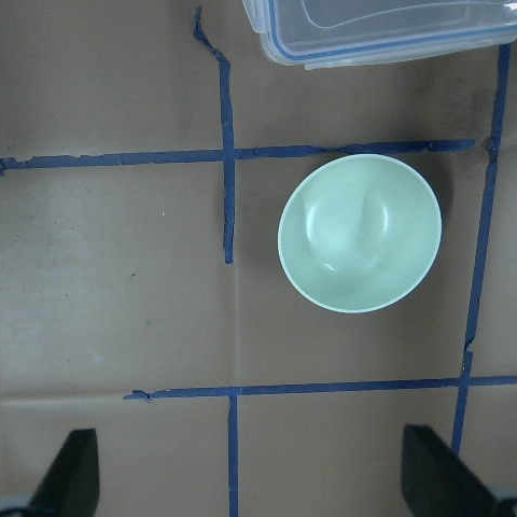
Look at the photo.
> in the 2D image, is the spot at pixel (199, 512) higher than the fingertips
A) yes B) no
B
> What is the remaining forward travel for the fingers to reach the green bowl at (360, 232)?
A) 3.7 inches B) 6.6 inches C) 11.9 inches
C
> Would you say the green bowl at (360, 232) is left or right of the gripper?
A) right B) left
A
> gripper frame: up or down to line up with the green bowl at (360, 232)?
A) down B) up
B
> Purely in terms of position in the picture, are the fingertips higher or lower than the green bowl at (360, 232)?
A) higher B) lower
B
